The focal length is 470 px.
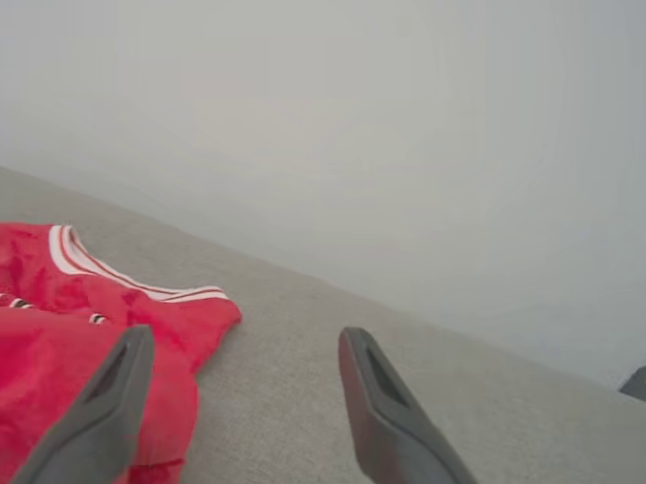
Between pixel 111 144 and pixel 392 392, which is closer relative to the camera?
pixel 392 392

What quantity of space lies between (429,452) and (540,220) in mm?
521

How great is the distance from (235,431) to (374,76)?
1.323 ft

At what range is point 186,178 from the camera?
0.654 meters

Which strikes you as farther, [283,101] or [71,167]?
[71,167]

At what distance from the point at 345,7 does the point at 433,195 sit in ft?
0.715

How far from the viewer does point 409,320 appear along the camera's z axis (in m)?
0.423

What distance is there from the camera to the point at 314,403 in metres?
0.297

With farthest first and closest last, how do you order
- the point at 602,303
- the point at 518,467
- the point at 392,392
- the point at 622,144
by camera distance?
the point at 602,303 → the point at 622,144 → the point at 518,467 → the point at 392,392

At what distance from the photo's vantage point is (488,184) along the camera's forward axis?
21.55 inches

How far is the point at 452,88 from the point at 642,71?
15.6 cm

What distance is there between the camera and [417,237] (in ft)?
1.953

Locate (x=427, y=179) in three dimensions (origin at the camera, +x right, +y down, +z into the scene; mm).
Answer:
(113, -68, 562)

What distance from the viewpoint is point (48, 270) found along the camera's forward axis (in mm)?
322

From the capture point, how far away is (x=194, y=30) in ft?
1.841

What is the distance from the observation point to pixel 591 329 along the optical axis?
584 mm

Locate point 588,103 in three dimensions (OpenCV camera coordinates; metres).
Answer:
(0.241, -0.126, 0.491)

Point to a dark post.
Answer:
(644, 383)
